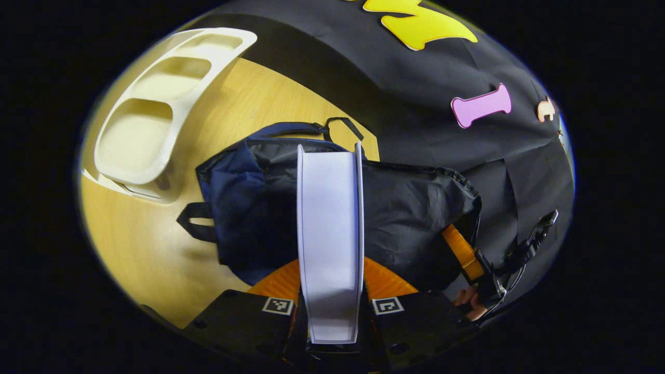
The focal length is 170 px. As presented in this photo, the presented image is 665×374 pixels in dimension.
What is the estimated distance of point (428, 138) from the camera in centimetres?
57.3

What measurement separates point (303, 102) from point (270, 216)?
13.43 inches

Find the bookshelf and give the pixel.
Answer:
[150,115]

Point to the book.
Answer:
(329, 244)

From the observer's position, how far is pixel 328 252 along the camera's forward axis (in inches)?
3.84

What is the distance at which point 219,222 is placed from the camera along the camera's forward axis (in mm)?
187

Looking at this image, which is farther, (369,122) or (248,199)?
(369,122)

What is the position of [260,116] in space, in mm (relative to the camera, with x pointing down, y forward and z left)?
(-171, 284, 147)

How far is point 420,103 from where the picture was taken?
39.4 cm

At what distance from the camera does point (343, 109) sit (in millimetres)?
502

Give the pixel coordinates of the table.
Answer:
[150, 249]

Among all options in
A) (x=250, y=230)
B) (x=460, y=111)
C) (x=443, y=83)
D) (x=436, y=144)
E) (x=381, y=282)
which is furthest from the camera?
(x=436, y=144)

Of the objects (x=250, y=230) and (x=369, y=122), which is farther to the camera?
(x=369, y=122)

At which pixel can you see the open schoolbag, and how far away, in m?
(410, 218), 0.221 m

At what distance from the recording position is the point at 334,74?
342 mm

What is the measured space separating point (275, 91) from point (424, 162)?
64.4cm

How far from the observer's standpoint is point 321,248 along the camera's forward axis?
0.098m

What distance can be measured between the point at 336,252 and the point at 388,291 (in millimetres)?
44

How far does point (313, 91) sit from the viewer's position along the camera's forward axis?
414 mm

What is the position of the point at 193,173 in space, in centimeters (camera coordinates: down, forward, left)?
(-2.7, 18.5, 21.0)

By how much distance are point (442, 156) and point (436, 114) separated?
254 mm
